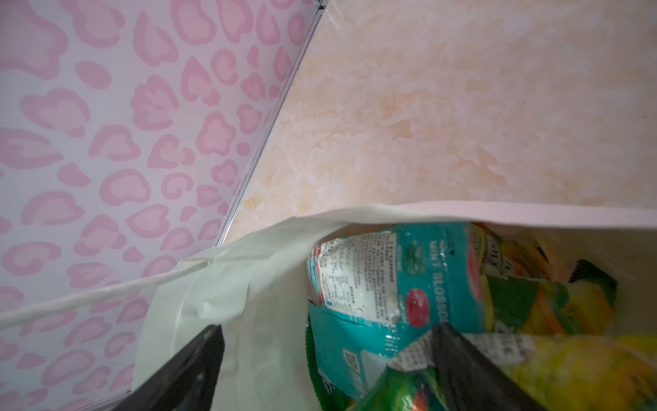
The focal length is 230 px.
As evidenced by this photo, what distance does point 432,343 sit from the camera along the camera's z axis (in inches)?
3.80

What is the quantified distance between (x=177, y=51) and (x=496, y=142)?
19.78 inches

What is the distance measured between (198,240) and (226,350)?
0.484 m

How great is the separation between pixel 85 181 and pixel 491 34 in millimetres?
632

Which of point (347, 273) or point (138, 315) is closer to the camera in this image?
point (347, 273)

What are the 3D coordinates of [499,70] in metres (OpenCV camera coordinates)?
(0.213, -0.157, 0.282)

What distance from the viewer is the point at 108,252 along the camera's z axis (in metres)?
0.436

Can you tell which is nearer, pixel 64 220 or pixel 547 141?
pixel 547 141

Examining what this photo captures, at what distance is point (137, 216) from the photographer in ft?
1.461

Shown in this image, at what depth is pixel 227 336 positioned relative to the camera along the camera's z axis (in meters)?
0.146

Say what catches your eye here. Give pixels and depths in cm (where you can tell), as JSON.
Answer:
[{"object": "snacks", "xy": [373, 285], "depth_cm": 12.7}, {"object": "cord handle", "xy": [106, 295]}]

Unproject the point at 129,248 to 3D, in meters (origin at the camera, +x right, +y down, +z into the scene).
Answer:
(-0.395, 0.079, 0.458)

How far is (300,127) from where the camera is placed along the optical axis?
0.441 metres

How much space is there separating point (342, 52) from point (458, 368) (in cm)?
46.5

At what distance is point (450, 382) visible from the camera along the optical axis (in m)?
0.081

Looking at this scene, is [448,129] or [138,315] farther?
[138,315]

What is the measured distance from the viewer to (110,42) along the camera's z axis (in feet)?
1.087

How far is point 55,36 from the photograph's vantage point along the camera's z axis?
29.6 centimetres
